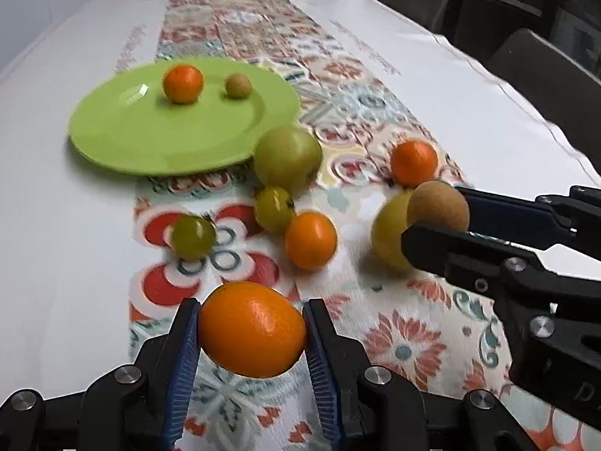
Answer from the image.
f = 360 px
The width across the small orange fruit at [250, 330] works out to 35 millimetres.
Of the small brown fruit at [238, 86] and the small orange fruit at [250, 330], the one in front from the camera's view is the small orange fruit.
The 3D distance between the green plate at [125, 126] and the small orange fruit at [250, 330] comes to 271 millimetres.
